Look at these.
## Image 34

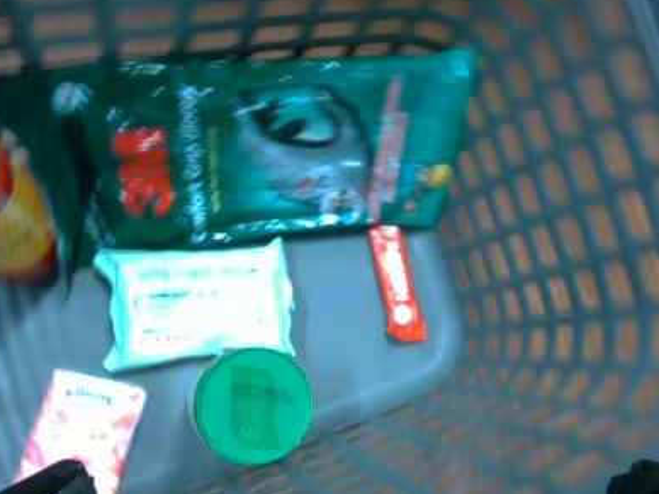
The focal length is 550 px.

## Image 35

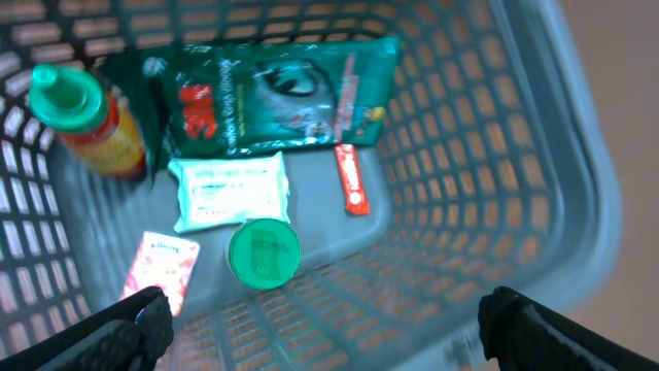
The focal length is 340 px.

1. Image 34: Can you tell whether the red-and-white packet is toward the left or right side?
Left
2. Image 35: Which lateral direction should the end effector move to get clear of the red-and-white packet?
Right
